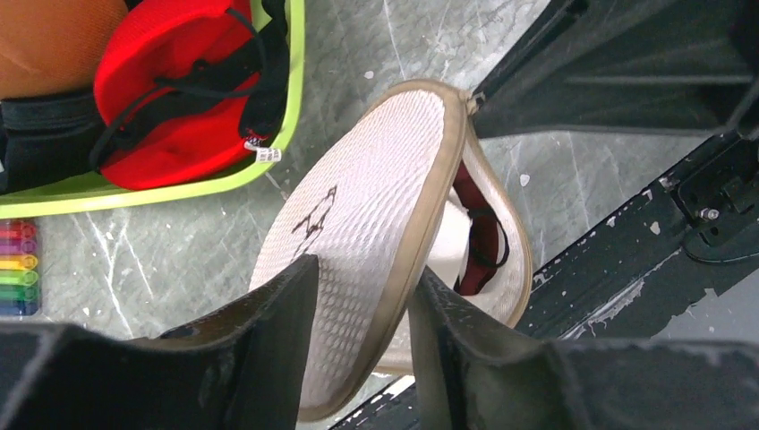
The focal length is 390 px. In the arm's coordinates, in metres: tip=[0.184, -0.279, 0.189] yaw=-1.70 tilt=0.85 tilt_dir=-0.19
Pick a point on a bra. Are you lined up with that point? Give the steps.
Bra: pixel (474, 224)
Going straight down, the gripper lands at: (362, 262)
Offset right in the picture: about 0.051 m
Offset up in the picture: about 0.014 m
Picture right, in the arm's axes = (cos(yaw), sin(yaw)) = (cos(-1.70), sin(-1.70)) = (-0.129, -0.992)
Picture up, in the arm's axes = (-sin(yaw), cos(yaw)) = (0.992, -0.129)
Move = offset right * picture right + offset up * picture up = 0.051 * (-0.129, -0.992) + 0.014 * (0.992, -0.129) = (0.007, -0.052) m
New position = tip + move = (0.184, -0.279) + (0.007, -0.052) = (0.191, -0.331) m
Length of the move = sqrt(0.007^2 + (-0.052)^2) = 0.052 m
Lined up (within 0.02 m)? 0.052 >= 0.02, so no
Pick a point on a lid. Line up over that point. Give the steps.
Lid: pixel (376, 197)
Going straight down, the gripper lands at: (362, 262)
Offset right in the picture: about 0.005 m
Offset up in the picture: about 0.025 m
Picture right, in the arm's axes = (cos(yaw), sin(yaw)) = (cos(-1.70), sin(-1.70)) = (-0.129, -0.992)
Picture up, in the arm's axes = (-sin(yaw), cos(yaw)) = (0.992, -0.129)
Move = offset right * picture right + offset up * picture up = 0.005 * (-0.129, -0.992) + 0.025 * (0.992, -0.129) = (0.024, -0.008) m
New position = tip + move = (0.184, -0.279) + (0.024, -0.008) = (0.208, -0.287) m
Length of the move = sqrt(0.024^2 + (-0.008)^2) = 0.025 m
Lined up before moving (within 0.02 m)? 0.025 >= 0.02, so no
